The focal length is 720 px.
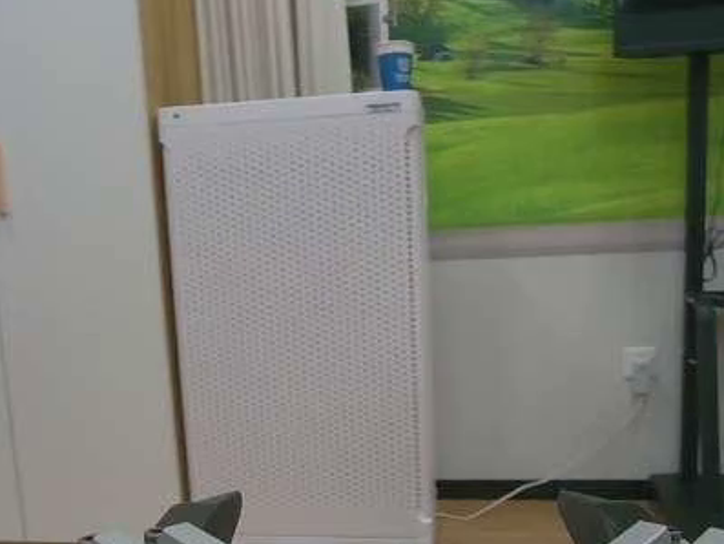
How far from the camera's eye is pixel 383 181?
1.508m

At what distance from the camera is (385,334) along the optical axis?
1529 millimetres

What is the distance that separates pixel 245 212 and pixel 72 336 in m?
0.489

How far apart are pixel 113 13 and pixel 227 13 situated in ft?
1.284

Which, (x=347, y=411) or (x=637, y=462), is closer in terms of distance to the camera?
(x=347, y=411)

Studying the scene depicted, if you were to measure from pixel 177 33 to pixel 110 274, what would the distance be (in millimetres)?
610

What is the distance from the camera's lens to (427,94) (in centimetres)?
196.5

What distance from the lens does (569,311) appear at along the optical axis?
1953mm

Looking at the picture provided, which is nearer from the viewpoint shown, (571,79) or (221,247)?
(221,247)

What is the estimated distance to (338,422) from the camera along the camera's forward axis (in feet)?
5.097

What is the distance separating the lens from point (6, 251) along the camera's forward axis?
5.302 feet

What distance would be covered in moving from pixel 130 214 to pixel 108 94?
0.833 feet

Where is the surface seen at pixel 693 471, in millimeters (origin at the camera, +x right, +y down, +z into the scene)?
(860, 517, 1815)

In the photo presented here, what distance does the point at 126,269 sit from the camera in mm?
1585

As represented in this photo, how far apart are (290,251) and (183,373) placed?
0.370 metres

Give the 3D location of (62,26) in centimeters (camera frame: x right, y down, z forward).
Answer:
(-62.9, -51.3, 156.3)

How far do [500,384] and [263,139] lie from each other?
3.122 feet

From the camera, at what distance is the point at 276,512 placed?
158.8 centimetres

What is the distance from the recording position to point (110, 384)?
160.9 centimetres

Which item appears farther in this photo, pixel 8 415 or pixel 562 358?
pixel 562 358

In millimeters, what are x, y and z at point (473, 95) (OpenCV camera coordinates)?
(292, -461, 1950)
